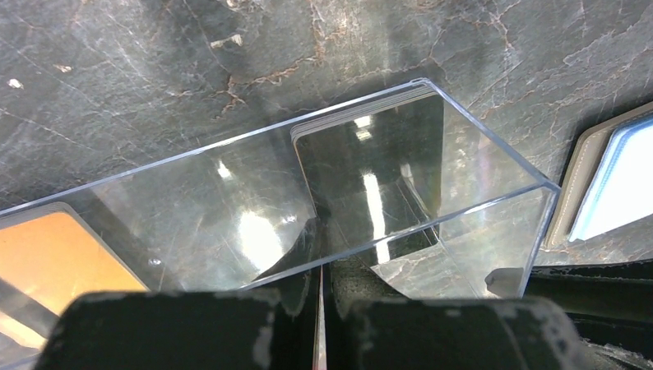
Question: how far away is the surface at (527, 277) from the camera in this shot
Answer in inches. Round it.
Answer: About 5 inches.

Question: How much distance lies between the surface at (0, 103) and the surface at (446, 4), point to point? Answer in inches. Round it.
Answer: About 5 inches.

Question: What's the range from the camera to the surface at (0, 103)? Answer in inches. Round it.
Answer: About 4 inches.

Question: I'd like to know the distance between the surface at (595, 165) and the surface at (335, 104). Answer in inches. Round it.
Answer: About 6 inches.

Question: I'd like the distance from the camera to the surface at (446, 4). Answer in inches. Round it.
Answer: About 4 inches.

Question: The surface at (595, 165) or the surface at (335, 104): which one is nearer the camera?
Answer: The surface at (335, 104).

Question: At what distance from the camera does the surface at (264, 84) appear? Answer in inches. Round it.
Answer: About 5 inches.

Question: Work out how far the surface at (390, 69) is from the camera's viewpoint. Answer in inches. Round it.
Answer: About 5 inches.

